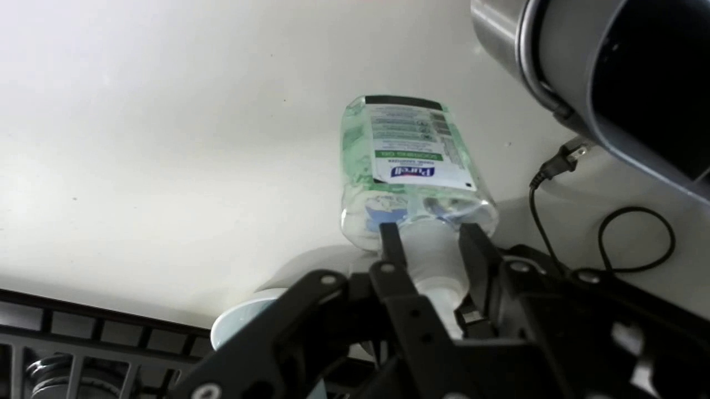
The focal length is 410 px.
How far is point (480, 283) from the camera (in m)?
0.140
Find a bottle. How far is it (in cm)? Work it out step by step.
Location: (412, 182)
Edge pixels: (341, 216), (497, 215)
Size in the image = √((497 − 341)² + (216 − 215)²) = 156 px
Actual size ≈ 6.9 cm
Distance = focal length × actual size ÷ size in the image = 410 × 6.9 ÷ 156 = 18.1 cm
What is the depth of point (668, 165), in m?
0.186
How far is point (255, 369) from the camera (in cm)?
8.6
